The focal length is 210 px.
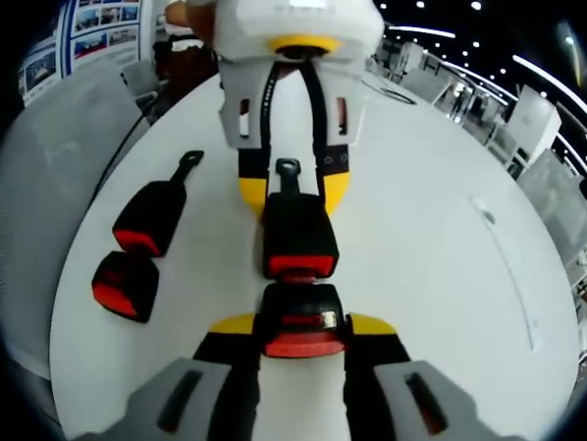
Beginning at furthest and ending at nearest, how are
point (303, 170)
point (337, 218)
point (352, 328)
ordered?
point (303, 170)
point (337, 218)
point (352, 328)

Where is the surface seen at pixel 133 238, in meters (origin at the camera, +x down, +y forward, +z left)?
(0.013, 0.126, 0.124)

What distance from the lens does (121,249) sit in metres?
0.143

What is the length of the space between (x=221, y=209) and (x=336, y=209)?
112mm

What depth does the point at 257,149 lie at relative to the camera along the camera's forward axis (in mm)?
136

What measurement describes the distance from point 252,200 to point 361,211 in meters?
0.114

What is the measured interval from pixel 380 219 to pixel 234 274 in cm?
15.3

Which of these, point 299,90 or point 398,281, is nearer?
point 398,281

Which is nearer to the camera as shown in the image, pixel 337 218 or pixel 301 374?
pixel 301 374

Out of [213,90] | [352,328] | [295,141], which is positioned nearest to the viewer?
[352,328]

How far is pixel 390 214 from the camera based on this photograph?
0.696 ft

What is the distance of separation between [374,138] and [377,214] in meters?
0.201

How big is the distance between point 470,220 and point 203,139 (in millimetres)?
422

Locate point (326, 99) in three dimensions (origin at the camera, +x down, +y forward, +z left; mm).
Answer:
(-78, 117, -21)

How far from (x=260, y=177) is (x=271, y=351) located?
115 millimetres

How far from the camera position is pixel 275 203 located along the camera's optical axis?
0.162 m

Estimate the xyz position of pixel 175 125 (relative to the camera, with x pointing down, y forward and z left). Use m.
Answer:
(-0.173, 0.304, 0.214)

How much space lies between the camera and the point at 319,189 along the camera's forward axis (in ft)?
0.537

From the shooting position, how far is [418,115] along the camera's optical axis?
0.579 metres

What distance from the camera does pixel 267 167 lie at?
14.6 centimetres

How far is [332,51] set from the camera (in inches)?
3.39

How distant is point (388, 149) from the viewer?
0.319 meters

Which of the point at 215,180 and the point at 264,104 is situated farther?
the point at 215,180
